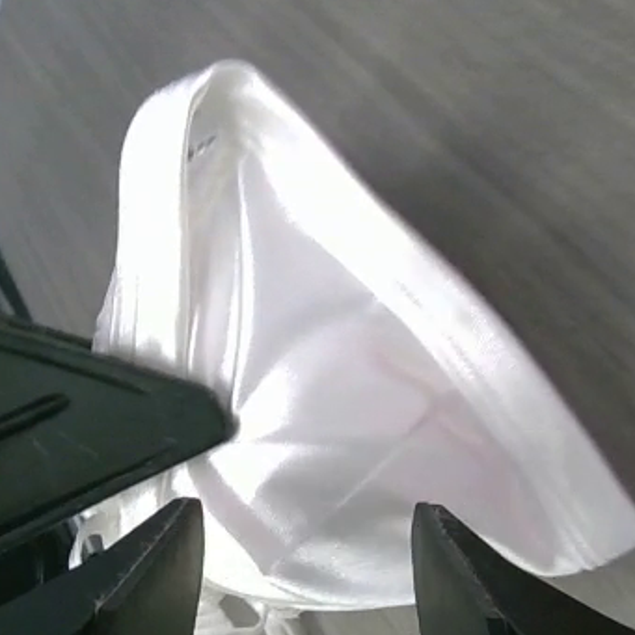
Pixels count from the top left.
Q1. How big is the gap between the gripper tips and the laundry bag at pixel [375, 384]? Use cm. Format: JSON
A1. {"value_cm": 3.3}

